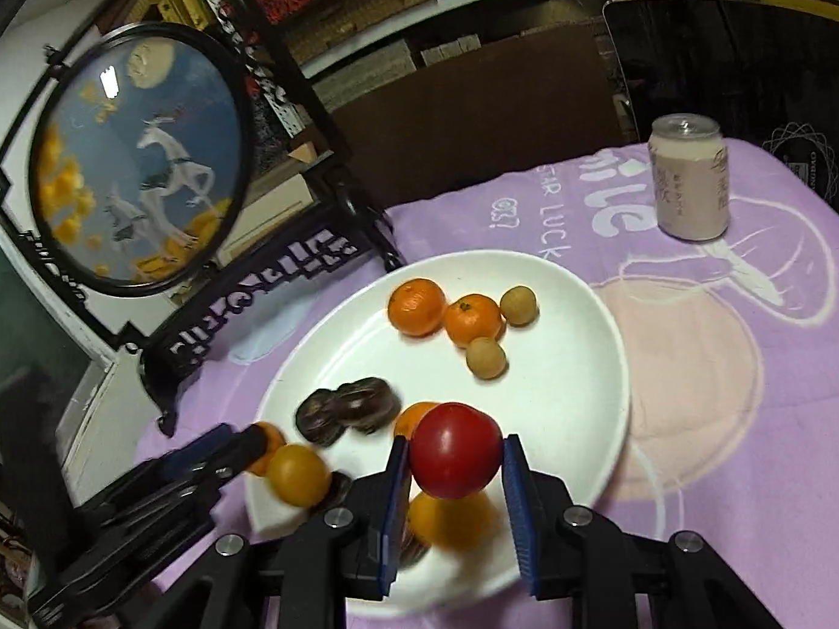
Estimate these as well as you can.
the small tan fruit near (519, 305) breadth = 0.024 m.
width of the red tomato near (455, 444) in scene = 0.029 m.
est. distance the white plate near (563, 392) to the small tan fruit near (519, 305) = 0.065 m.
deeper of the small tan fruit near (519, 305) and the red tomato near (455, 444) = The small tan fruit.
